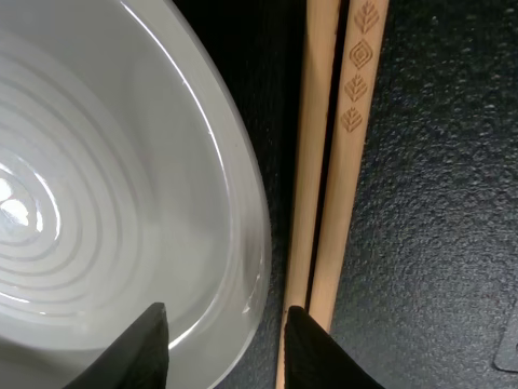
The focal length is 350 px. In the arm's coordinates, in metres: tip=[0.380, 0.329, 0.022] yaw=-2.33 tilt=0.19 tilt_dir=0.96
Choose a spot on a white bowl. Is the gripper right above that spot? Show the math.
White bowl: at (73, 205)
Spot straight below the gripper: (228, 286)
Offset right in the picture ≈ -0.050 m
Offset up in the picture ≈ 0.021 m
Picture right, in the arm's axes = (cos(yaw), sin(yaw)) = (cos(-2.33), sin(-2.33)) = (-0.688, -0.725)
Picture up, in the arm's axes = (-sin(yaw), cos(yaw)) = (0.725, -0.688)
Move = offset right · picture right + offset up · picture up = -0.050 · (-0.688, -0.725) + 0.021 · (0.725, -0.688) = (0.050, 0.022) m
Goal = tip + move = (0.380, 0.329) + (0.050, 0.022) = (0.430, 0.351) m
Length of the move = √(0.050² + 0.022²) = 0.055 m
Lined up (within 0.02 m)? 0.055 ≥ 0.02, so no
